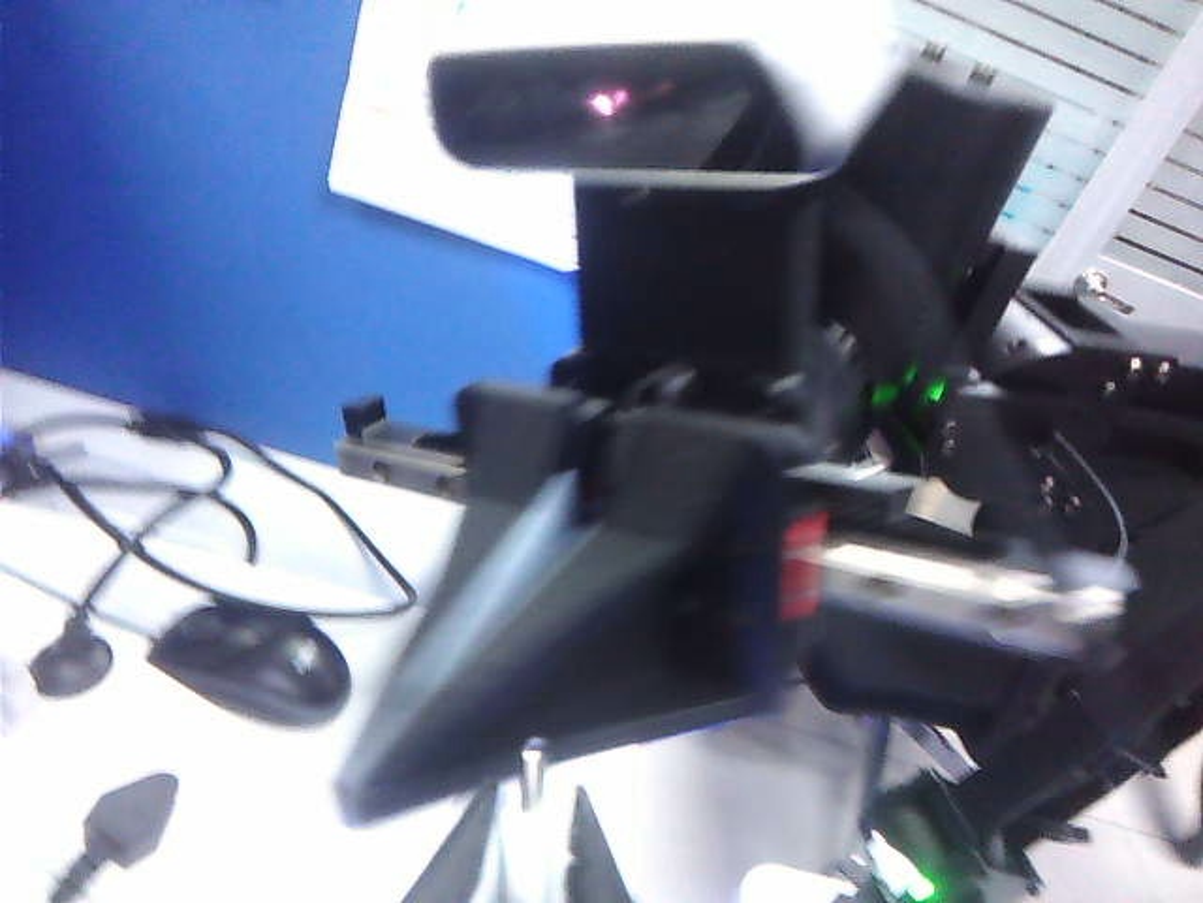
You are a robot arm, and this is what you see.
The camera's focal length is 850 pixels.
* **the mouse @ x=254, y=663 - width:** 0.059 m
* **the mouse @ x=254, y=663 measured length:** 0.103 m
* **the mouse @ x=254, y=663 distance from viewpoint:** 0.454 m
